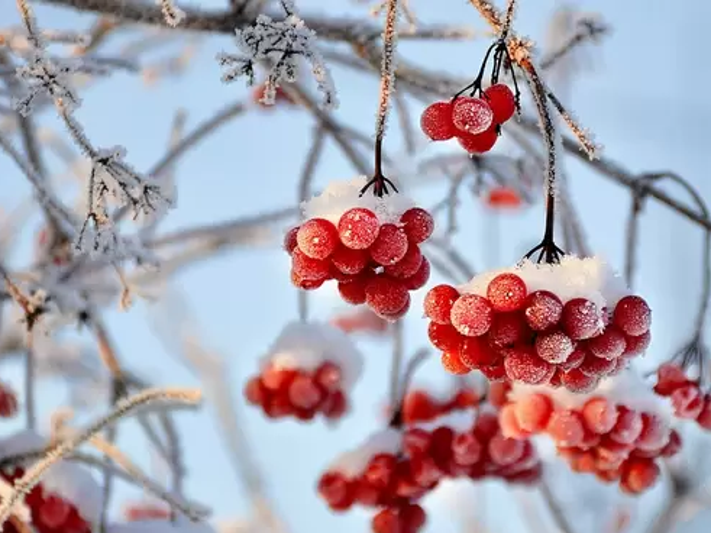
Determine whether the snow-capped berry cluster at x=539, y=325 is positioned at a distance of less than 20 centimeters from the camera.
no
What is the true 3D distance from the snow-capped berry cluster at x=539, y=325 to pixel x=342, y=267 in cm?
5 centimeters
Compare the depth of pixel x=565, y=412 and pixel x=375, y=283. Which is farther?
pixel x=565, y=412
